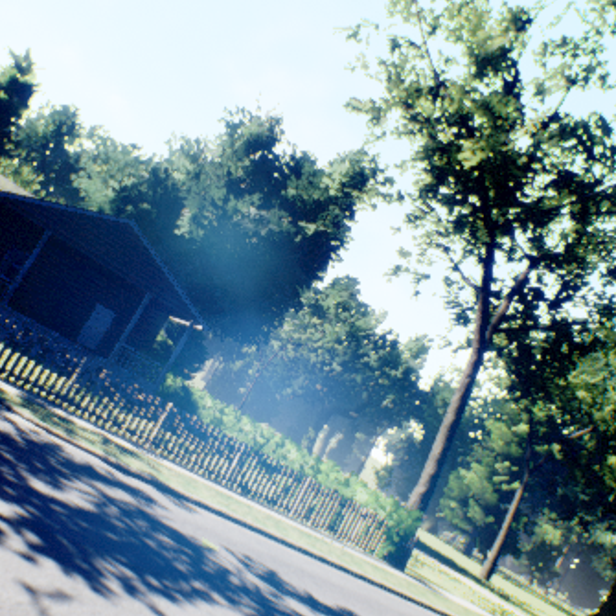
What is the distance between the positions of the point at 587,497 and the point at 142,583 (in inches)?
2996

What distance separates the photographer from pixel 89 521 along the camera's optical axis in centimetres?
672

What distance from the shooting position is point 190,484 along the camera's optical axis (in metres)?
12.5

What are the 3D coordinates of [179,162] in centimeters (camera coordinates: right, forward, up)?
(-985, 4341, 1094)

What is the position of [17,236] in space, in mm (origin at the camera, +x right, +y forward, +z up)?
(-13881, 26619, 3412)

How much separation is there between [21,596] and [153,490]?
6.42m

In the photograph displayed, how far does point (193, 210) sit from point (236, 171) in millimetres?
9011

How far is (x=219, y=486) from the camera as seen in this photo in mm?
14710

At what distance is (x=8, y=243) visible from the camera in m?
26.4

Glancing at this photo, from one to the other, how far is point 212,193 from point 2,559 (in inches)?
1394

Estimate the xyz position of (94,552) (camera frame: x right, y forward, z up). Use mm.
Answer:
(-2217, 5880, -2521)

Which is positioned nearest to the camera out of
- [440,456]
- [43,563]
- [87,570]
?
[43,563]

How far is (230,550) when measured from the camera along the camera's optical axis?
934 centimetres

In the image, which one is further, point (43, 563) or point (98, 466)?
point (98, 466)

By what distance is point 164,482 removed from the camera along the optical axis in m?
11.1

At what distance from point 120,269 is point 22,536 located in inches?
806

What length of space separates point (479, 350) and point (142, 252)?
47.3 feet

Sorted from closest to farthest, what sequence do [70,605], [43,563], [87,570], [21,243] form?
[70,605]
[43,563]
[87,570]
[21,243]

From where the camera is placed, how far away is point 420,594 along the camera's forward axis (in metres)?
16.0

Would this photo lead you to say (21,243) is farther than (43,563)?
Yes

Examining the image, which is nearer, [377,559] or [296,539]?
[296,539]

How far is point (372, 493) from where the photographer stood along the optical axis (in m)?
20.3

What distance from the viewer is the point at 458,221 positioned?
28387 millimetres
